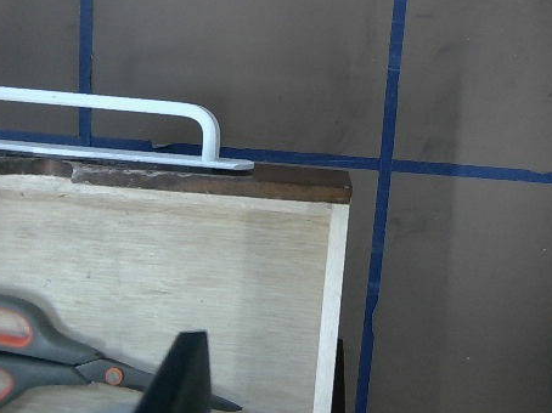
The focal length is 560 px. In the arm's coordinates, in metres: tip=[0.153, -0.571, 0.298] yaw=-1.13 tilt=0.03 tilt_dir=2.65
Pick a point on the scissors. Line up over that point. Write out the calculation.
Scissors: pixel (18, 354)
Where the gripper would land: (359, 164)
Offset right in the image: about -0.214 m
Offset up in the image: about -0.096 m
Image right, in the arm's axes = (cos(yaw), sin(yaw)) = (cos(-1.13), sin(-1.13)) = (0.427, -0.904)
Image up, in the arm's axes = (-sin(yaw), cos(yaw)) = (0.904, 0.427)
Move = offset right * image right + offset up * image up = -0.214 * (0.427, -0.904) + (-0.096) * (0.904, 0.427) = (-0.178, 0.152) m
Target = tip + move = (0.153, -0.571) + (-0.178, 0.152) = (-0.025, -0.419) m
Distance to move = sqrt((-0.178)^2 + 0.152^2) = 0.234 m
Already lined up (within 0.02 m)? 0.234 >= 0.02, so no
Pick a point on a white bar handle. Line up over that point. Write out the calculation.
White bar handle: pixel (209, 159)
Where the gripper would land: (359, 164)
Offset right in the image: about -0.084 m
Offset up in the image: about 0.029 m
Image right, in the arm's axes = (cos(yaw), sin(yaw)) = (cos(-1.13), sin(-1.13)) = (0.427, -0.904)
Image up, in the arm's axes = (-sin(yaw), cos(yaw)) = (0.904, 0.427)
Move = offset right * image right + offset up * image up = -0.084 * (0.427, -0.904) + 0.029 * (0.904, 0.427) = (-0.010, 0.088) m
Target = tip + move = (0.153, -0.571) + (-0.010, 0.088) = (0.143, -0.483) m
Distance to move = sqrt((-0.010)^2 + 0.088^2) = 0.089 m
Already lined up (within 0.02 m)? 0.089 >= 0.02, so no
